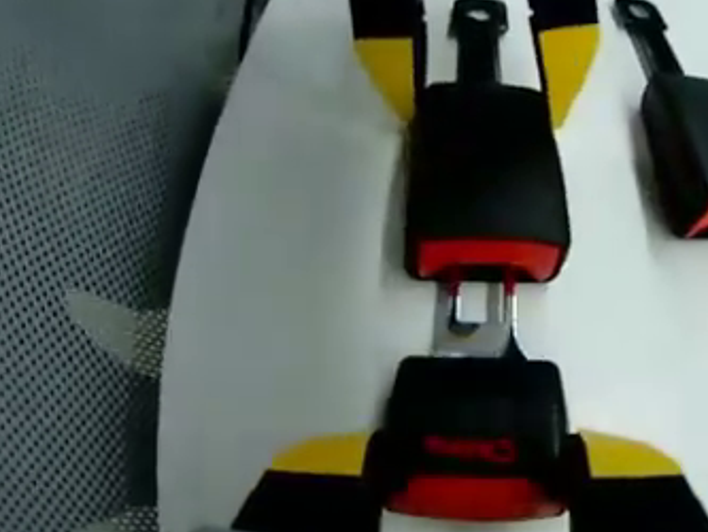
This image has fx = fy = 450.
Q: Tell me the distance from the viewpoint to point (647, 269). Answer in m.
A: 0.138 m
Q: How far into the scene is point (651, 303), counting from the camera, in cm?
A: 13.4 cm
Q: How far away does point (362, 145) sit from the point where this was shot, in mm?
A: 179 mm
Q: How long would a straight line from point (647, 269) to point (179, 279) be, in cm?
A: 17.9 cm
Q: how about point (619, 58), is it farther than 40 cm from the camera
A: no
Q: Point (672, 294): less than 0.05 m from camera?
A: no
